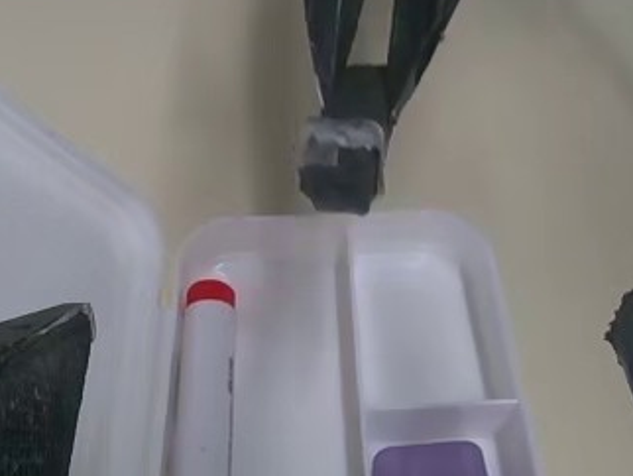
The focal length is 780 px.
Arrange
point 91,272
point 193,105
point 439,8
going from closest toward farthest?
point 439,8 → point 91,272 → point 193,105

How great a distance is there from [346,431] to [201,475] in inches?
1.46

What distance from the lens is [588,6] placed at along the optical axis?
0.971ft

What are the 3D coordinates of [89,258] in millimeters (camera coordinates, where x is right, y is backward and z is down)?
(-59, -199, 5)

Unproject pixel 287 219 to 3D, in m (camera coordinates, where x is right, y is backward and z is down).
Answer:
(-0.008, -0.222, -0.005)

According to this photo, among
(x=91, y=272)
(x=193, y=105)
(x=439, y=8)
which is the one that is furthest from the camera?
(x=193, y=105)

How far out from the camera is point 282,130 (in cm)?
26.0

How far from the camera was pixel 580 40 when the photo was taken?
28.3cm

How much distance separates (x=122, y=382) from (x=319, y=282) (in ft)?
0.200

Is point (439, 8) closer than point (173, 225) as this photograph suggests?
Yes

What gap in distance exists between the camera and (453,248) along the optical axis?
0.223 metres

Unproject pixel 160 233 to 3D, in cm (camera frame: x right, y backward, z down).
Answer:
(-4.5, -22.4, -0.1)

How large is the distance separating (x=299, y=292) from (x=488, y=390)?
57mm

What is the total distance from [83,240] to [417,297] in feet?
0.298

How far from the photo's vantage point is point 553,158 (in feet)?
0.809

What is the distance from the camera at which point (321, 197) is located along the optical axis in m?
0.178

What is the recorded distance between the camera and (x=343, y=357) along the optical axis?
0.202m

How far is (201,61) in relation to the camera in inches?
11.22

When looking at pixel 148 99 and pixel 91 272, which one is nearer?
pixel 91 272

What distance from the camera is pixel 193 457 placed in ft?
0.581

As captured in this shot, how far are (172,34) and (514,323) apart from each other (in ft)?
0.563

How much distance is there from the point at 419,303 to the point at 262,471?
2.49 inches
